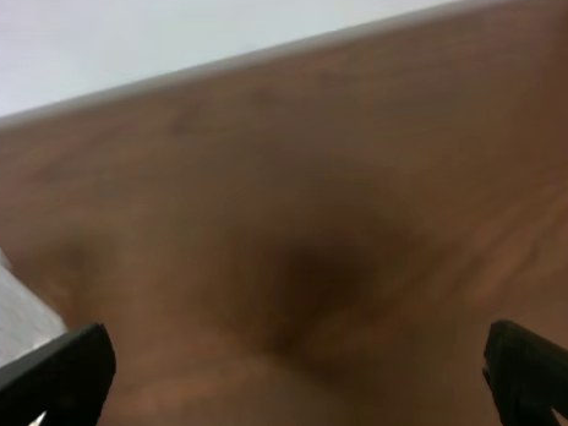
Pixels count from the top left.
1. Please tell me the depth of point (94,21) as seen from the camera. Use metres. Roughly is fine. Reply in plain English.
From the lens, point (94,21) is about 0.37m away.
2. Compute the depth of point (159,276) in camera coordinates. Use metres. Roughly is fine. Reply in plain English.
In this image, the depth of point (159,276) is roughly 0.31m.
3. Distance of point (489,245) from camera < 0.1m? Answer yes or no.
no
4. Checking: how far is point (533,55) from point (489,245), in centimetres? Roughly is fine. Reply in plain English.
The 3D distance between point (533,55) and point (489,245) comes to 26cm.
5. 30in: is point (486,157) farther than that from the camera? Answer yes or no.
no
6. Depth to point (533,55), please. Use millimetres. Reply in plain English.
From where the picture was taken, point (533,55) is about 424mm away.
